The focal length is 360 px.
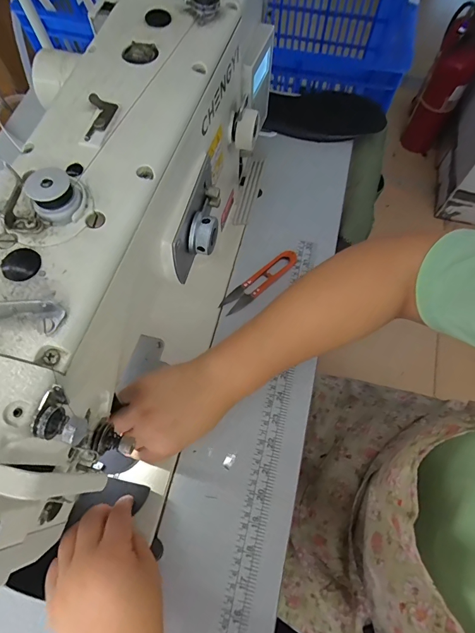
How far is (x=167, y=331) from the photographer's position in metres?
0.433

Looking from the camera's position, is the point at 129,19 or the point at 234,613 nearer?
the point at 129,19

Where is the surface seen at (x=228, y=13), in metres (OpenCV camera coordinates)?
(-0.007, -0.257, 0.306)

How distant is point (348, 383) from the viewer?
60.8 centimetres

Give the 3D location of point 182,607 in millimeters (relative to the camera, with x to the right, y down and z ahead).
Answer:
(-50, 266, 330)

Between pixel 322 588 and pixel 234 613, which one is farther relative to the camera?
pixel 322 588

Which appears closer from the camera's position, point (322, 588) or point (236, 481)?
point (236, 481)

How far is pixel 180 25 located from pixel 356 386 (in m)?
0.536

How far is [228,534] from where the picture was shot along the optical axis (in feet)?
1.160

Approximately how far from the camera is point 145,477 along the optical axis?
14.53 inches

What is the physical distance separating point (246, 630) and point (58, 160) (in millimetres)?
413

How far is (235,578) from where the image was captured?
338mm

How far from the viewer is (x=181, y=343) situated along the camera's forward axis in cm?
43.1

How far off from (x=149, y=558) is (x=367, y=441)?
350mm

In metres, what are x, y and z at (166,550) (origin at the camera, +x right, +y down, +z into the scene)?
(-0.068, 0.225, 0.347)

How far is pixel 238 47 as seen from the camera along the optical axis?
1.088 ft

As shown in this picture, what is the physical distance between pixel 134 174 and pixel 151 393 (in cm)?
18.1

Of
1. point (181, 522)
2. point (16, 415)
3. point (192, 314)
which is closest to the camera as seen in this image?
point (16, 415)

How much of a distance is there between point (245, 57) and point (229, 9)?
4.9 cm

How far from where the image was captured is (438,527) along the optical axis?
29.7 centimetres

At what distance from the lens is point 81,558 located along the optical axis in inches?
10.94

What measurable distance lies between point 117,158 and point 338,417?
0.483m

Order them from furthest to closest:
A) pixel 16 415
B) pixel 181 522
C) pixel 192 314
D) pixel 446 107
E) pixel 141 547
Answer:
pixel 446 107 > pixel 192 314 > pixel 181 522 > pixel 141 547 > pixel 16 415
